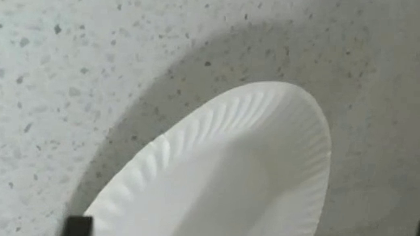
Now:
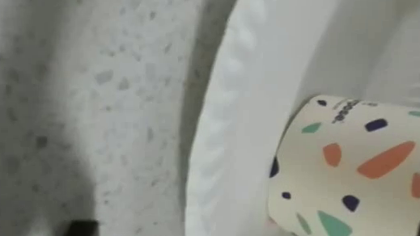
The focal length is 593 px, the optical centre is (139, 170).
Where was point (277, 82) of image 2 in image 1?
out of view
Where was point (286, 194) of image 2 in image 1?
out of view
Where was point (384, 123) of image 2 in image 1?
out of view
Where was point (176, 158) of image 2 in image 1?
out of view
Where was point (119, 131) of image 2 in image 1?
out of view
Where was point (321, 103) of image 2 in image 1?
out of view
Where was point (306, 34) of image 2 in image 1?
[167, 218]
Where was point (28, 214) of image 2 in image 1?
out of view
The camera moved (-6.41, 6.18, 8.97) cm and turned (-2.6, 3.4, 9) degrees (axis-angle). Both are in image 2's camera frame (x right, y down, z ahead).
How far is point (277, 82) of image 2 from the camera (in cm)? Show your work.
In image 1: out of view, so can't triangulate
Estimated depth ~ 21.9 cm
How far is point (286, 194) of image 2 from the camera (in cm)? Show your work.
In image 1: out of view, so can't triangulate
Estimated depth ~ 23.2 cm
